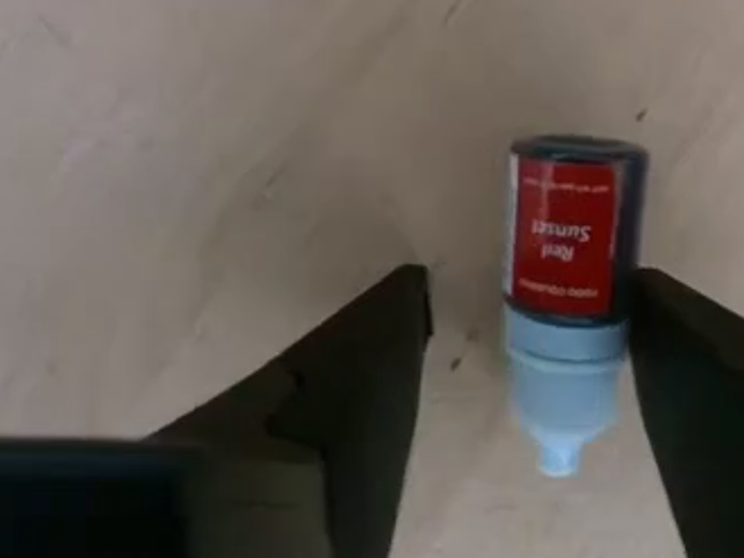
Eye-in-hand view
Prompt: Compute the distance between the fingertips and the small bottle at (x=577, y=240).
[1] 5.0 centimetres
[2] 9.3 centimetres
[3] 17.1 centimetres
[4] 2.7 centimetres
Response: [4] 2.7 centimetres

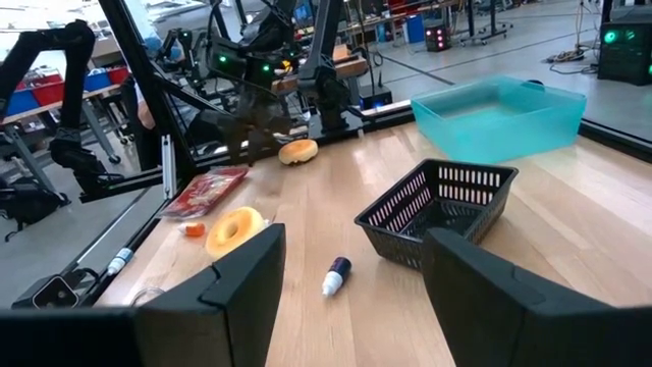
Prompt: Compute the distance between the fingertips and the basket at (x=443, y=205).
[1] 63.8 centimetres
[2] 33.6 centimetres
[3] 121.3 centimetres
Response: [2] 33.6 centimetres

